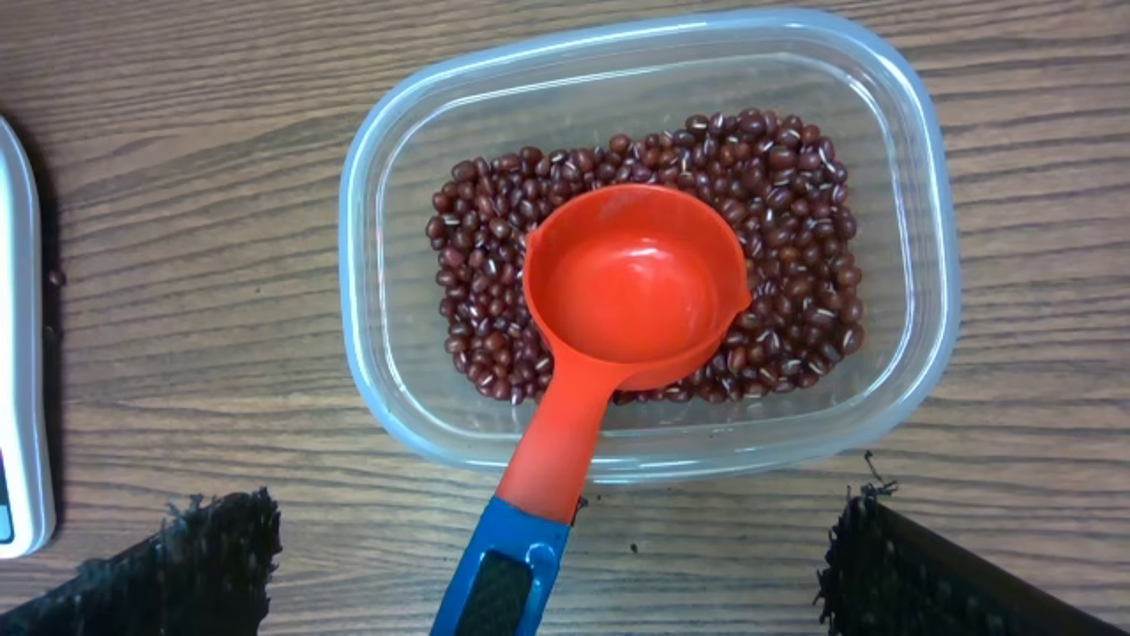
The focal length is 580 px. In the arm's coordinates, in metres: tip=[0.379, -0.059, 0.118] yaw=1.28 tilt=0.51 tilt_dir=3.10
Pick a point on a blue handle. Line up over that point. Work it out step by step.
Blue handle: pixel (500, 569)
Spot straight below the gripper: (584, 472)
Offset right in the image ≈ -0.019 m
Offset up in the image ≈ -0.021 m
Image right, in the arm's axes = (cos(yaw), sin(yaw)) = (cos(1.28), sin(1.28)) = (0.287, 0.958)
Image up, in the arm's axes = (-sin(yaw), cos(yaw)) = (-0.958, 0.287)
Move = offset right × image right + offset up × image up = -0.019 × (0.287, 0.958) + (-0.021) × (-0.958, 0.287) = (0.015, -0.024) m
New position = tip + move = (0.379, -0.059) + (0.015, -0.024) = (0.394, -0.083) m
Distance to move = √(0.015² + (-0.024)²) = 0.028 m
Lined up already (within 0.02 m)? 0.028 ≥ 0.02, so no
